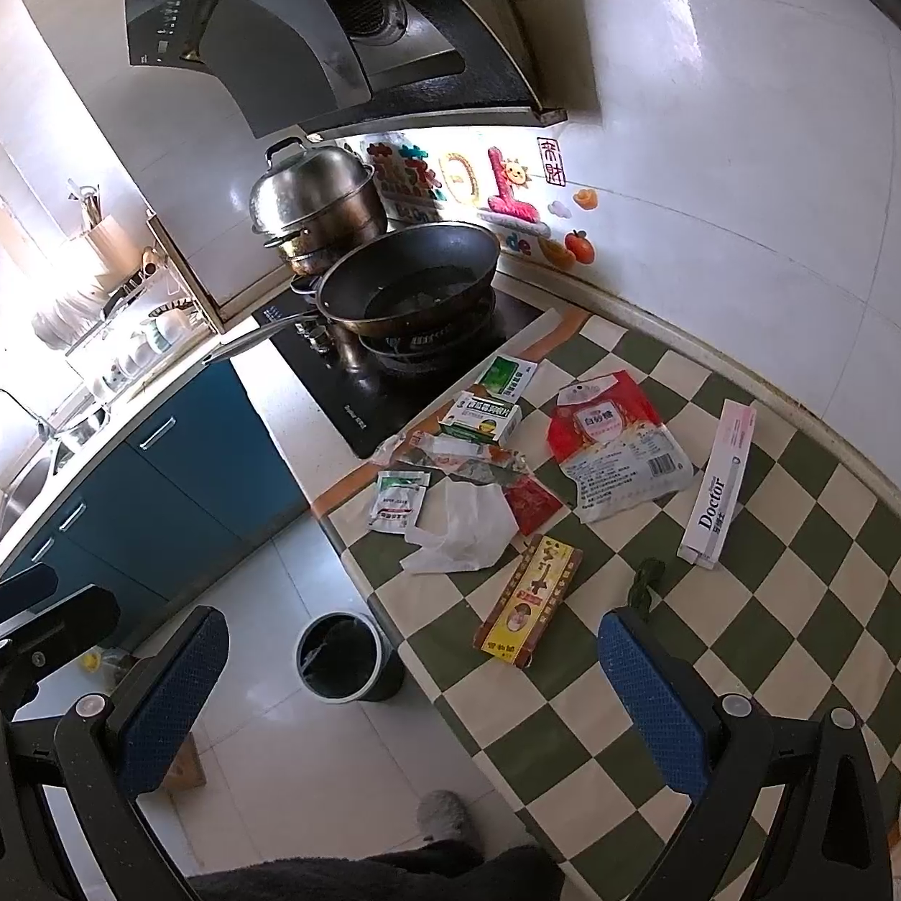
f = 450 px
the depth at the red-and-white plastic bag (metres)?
0.516 m

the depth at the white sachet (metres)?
0.581 m

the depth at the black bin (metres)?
1.124 m

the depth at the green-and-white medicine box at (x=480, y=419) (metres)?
0.597 m

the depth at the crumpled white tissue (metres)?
0.488 m

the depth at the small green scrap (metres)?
0.403 m

